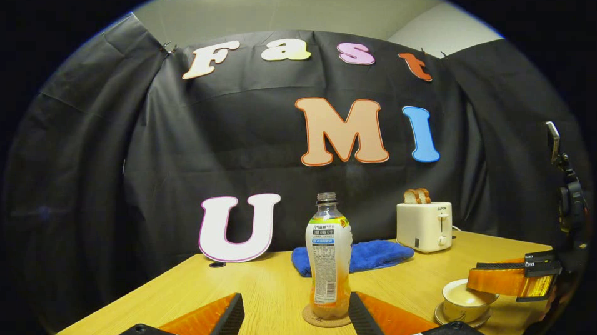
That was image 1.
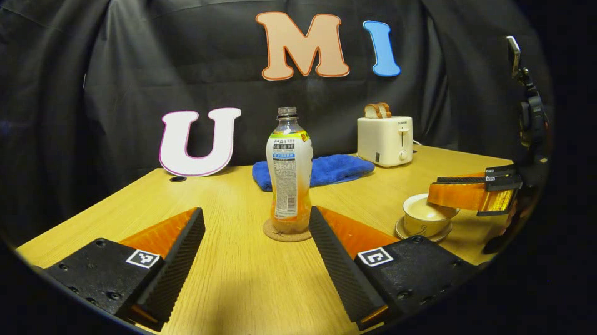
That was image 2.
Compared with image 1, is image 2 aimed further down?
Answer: yes
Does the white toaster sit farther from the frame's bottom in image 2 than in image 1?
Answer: yes
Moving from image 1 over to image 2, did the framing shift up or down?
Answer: down
